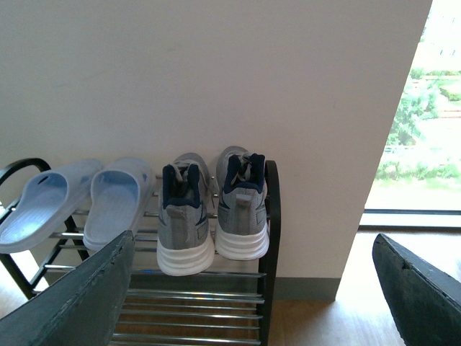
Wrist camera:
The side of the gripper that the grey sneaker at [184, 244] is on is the left.
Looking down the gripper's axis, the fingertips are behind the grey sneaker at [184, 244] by 23 cm.
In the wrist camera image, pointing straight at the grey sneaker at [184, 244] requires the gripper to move down.
